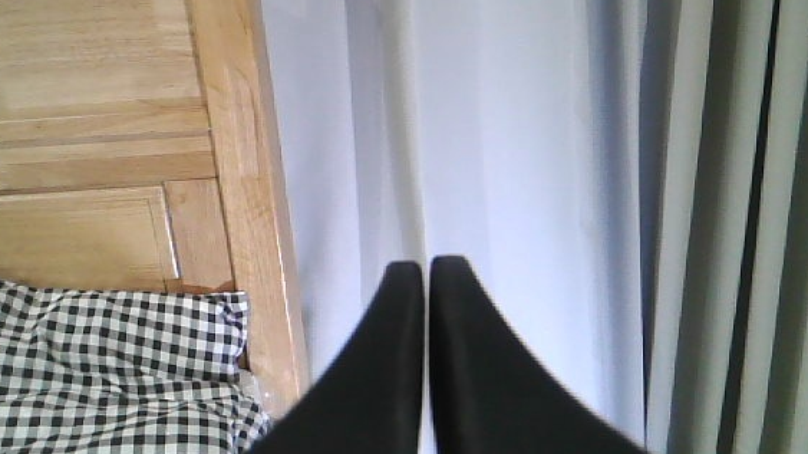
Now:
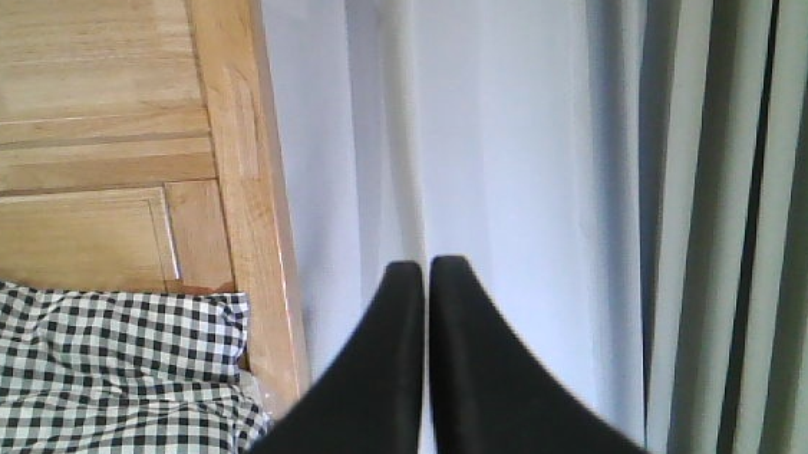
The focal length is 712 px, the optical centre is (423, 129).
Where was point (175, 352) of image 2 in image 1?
[175, 352]
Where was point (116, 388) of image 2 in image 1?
[116, 387]
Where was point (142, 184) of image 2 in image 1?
[142, 183]
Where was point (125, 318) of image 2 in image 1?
[125, 317]
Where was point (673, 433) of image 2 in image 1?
[673, 432]
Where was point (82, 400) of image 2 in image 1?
[82, 399]
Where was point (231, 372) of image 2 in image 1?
[231, 372]
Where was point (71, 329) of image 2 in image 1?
[70, 328]
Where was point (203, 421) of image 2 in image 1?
[202, 421]
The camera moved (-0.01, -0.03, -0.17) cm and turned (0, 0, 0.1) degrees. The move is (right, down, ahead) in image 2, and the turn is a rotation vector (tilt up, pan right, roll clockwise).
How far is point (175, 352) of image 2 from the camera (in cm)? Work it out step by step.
Same point in image 1: (175, 352)
Lens distortion: small
Without the rotation = (175, 352) rotated by (0, 0, -0.1) degrees = (175, 352)
Disparity in x = 175 - 175 = 0 px, too small to triangulate
Estimated depth ≈ 82.1 cm
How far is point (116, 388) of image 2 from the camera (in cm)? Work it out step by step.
Same point in image 1: (116, 387)
Lens distortion: small
Without the rotation = (116, 387) rotated by (0, 0, -0.1) degrees = (116, 388)
Disparity in x = 116 - 116 = 0 px, too small to triangulate
Estimated depth ≈ 78.4 cm
